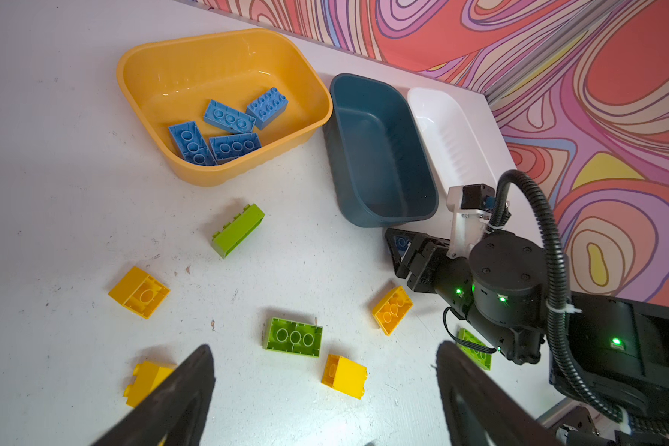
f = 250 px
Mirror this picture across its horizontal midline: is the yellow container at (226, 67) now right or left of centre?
Left

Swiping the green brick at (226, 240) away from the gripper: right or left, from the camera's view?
Left

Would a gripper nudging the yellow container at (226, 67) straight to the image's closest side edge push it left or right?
Left

